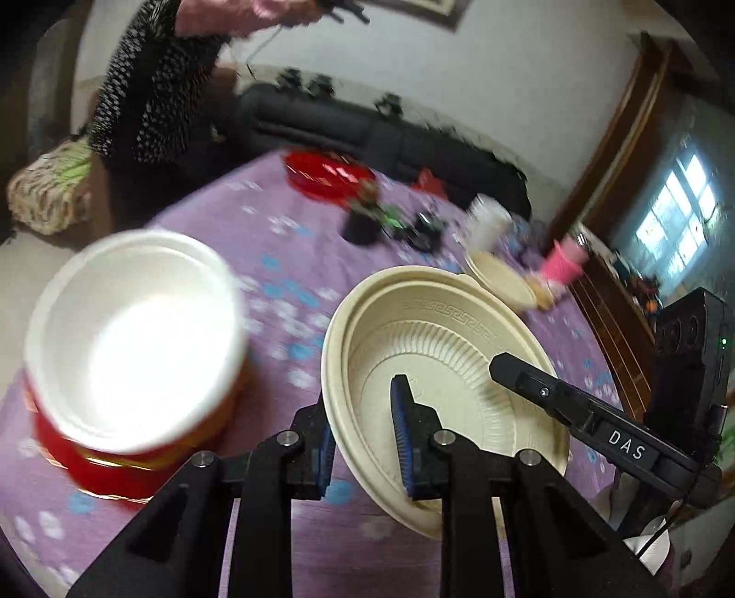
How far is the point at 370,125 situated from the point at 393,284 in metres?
1.421

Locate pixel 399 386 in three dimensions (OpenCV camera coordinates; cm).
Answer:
(1.4, 3.2, 11.4)

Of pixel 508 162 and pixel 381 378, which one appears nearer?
pixel 381 378

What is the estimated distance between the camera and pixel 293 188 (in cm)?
48.4

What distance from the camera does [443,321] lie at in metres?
0.176

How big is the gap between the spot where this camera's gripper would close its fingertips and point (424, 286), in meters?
0.066

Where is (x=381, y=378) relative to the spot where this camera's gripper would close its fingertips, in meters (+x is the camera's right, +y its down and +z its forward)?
(0.009, 0.003, 0.019)

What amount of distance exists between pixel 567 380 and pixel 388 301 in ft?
1.412

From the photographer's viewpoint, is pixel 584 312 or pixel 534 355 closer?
pixel 534 355

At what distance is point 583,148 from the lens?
49.26 inches

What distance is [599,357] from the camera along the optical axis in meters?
0.468

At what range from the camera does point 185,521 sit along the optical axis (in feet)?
0.142

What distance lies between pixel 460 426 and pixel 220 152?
1.505 meters

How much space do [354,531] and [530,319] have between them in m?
0.458

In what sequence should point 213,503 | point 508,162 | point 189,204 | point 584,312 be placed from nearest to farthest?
1. point 213,503
2. point 189,204
3. point 584,312
4. point 508,162

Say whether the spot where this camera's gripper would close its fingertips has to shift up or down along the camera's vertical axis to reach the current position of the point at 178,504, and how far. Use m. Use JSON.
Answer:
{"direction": "down", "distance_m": 0.018}

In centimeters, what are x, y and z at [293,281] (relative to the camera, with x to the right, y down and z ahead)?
(-8.5, -3.3, 32.3)

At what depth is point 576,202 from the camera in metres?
1.273

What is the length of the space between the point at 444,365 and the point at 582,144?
2.113 meters

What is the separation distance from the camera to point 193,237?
30.1 cm

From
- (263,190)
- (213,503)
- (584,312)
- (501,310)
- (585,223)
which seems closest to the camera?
(213,503)

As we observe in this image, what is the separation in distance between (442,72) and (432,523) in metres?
1.821

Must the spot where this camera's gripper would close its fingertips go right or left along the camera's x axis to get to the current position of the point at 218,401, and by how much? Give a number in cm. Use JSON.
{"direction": "left", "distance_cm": 7.3}

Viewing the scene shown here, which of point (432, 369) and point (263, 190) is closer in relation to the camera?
point (432, 369)

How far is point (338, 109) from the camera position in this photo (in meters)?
1.187

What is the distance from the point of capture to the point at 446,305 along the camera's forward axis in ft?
0.565

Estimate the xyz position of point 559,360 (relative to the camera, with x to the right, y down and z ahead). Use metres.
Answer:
(0.347, 0.090, 0.412)
